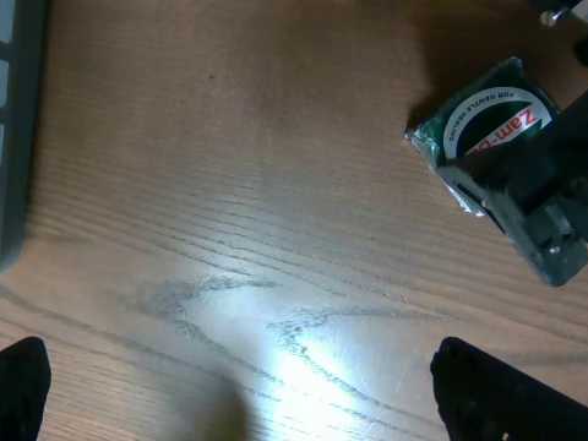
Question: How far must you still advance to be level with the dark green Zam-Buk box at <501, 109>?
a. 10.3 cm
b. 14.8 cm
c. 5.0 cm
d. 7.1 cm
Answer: b.

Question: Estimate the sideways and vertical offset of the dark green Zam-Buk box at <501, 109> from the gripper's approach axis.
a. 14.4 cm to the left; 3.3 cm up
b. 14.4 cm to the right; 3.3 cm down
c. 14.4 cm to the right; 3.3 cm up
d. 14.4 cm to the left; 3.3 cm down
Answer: c.

